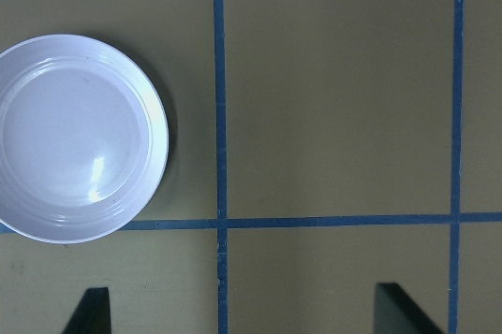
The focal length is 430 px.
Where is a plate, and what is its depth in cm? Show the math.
Position in the image: (64, 134)
Opposite edges: (63, 35), (63, 242)
Apparent span = 242 - 35 = 207 px
True span ~ 19.8 cm
Depth = focal length * true span / apparent span = 430 * 19.8 / 207 = 41.1 cm
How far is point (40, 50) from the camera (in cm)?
41.6
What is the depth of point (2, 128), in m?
0.430
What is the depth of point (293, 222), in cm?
44.4
